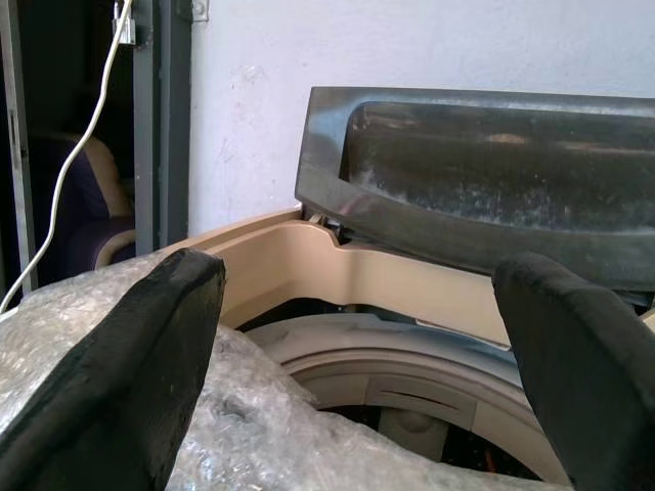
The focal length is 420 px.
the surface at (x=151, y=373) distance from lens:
64 mm.
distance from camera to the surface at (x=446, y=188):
407 mm.
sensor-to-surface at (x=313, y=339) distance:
404 mm.
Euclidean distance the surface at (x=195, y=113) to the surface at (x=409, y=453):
716 mm.
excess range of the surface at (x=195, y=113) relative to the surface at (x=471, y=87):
190 mm.
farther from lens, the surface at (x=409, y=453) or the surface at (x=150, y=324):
The surface at (x=409, y=453).
